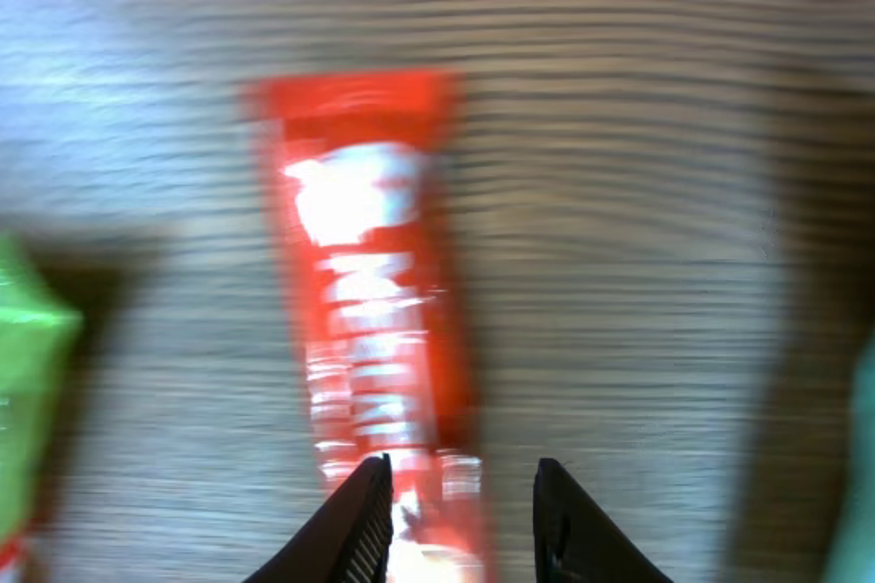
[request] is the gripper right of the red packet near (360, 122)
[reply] Yep
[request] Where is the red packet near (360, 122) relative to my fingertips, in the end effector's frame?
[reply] 1.9 cm to the left / 5.9 cm up / 2.9 cm forward
